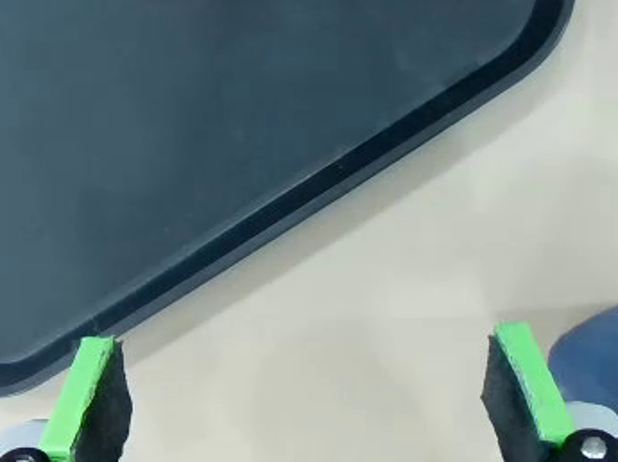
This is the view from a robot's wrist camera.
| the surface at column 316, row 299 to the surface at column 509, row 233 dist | 8.0 centimetres |
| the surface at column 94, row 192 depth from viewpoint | 26.0 centimetres |
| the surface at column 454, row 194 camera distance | 25.0 centimetres |
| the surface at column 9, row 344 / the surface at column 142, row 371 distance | 6.3 centimetres |
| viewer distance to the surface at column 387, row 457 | 25.1 centimetres |
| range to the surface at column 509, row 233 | 24.8 centimetres |
